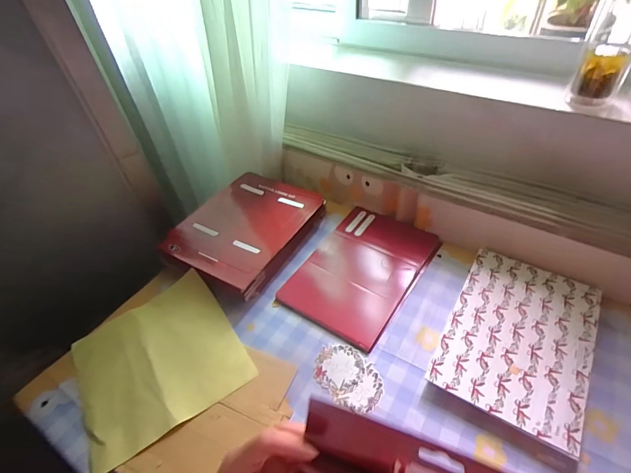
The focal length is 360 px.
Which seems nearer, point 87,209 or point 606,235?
point 606,235

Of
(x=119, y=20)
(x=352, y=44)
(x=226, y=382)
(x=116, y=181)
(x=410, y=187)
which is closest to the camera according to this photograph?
(x=226, y=382)

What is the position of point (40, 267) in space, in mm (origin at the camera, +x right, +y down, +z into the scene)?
(-557, 64, 744)

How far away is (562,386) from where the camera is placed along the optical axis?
0.43 meters

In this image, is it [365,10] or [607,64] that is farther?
[365,10]

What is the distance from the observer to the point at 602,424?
416 mm

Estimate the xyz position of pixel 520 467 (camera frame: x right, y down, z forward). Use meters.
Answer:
(0.233, 0.262, 0.399)

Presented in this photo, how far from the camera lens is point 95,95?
1.827 feet

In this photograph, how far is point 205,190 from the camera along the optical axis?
41.01 inches

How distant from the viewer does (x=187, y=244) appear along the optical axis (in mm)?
647

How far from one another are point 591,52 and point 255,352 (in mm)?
647

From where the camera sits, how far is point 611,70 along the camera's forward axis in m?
0.49

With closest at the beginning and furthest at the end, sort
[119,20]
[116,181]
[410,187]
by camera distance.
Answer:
1. [410,187]
2. [116,181]
3. [119,20]

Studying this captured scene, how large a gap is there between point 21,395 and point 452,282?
0.66 metres

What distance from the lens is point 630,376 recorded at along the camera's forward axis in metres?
0.46

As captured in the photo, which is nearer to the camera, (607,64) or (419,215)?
(607,64)

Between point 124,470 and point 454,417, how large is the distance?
40.2cm

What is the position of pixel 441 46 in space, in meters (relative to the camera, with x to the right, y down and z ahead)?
(0.305, -0.456, 0.850)

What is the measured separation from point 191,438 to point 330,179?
0.50m

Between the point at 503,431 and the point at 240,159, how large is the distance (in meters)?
0.69

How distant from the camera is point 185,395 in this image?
474mm

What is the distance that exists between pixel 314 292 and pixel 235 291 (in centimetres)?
14.8

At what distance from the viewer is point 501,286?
0.55 metres
